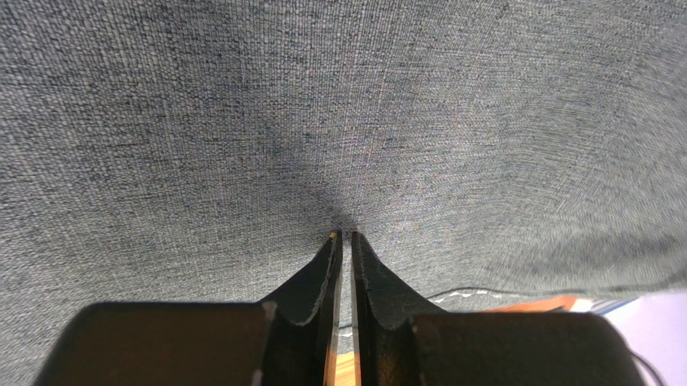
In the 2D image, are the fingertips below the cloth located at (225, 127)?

yes

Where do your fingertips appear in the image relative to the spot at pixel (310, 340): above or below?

above

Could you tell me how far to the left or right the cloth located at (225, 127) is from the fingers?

left: 1.4 inches

